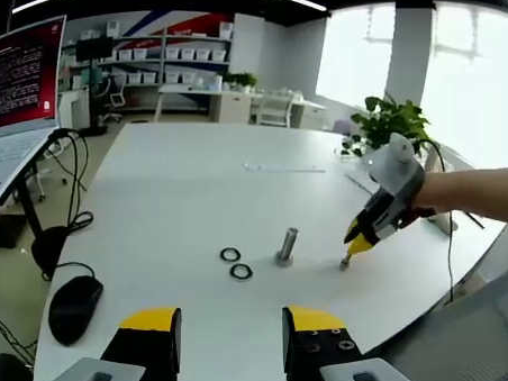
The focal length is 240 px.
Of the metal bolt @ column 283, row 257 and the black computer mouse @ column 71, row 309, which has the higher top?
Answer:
the metal bolt
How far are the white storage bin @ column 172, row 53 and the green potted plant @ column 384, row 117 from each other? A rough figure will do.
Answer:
4947 mm
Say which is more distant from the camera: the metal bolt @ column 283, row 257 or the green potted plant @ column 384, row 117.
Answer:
the green potted plant
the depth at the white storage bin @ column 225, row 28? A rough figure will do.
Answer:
4284 mm
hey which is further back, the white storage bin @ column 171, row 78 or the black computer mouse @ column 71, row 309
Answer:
the white storage bin
